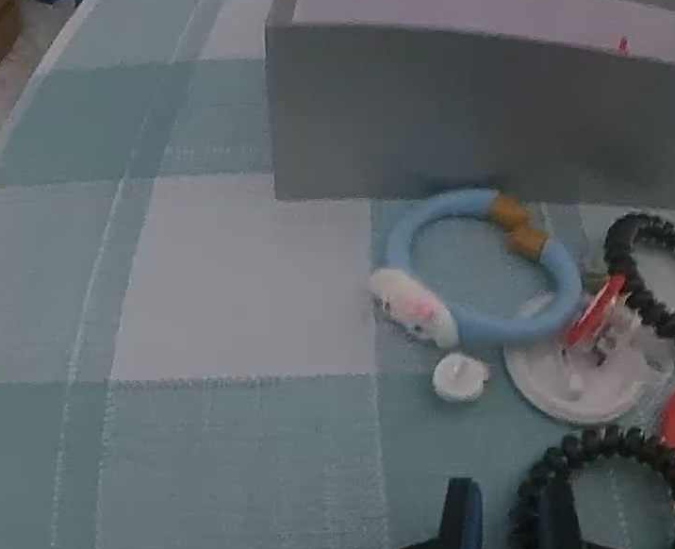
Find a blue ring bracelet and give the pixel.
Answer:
[476,274]

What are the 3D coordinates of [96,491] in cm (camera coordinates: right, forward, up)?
(-6.3, 12.8, -4.9)

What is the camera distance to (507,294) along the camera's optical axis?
162 millimetres

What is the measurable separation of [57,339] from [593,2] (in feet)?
0.77

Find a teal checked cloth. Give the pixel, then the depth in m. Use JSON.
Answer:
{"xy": [174, 377], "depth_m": 0.147}

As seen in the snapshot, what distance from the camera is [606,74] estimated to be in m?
0.14

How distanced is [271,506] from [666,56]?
0.792 feet

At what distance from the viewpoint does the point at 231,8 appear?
10.17 inches

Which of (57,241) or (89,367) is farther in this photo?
(57,241)

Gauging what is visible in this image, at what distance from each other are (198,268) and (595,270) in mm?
119

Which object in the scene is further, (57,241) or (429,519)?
(57,241)

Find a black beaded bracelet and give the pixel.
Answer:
(669,472)

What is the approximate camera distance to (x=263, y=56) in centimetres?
23.2

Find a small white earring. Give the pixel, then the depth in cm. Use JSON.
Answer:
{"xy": [459, 377], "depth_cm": 13.8}

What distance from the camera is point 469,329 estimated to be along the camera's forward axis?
145 mm

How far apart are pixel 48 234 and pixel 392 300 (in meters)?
0.12

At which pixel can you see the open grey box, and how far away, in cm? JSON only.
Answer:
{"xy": [504, 132], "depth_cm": 16.5}

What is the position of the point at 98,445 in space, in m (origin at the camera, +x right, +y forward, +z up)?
(-0.063, 0.135, -0.040)

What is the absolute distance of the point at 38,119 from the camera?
0.21m

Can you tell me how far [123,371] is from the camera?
0.484 ft

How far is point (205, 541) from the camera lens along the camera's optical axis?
0.12 m

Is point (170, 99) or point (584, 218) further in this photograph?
point (170, 99)
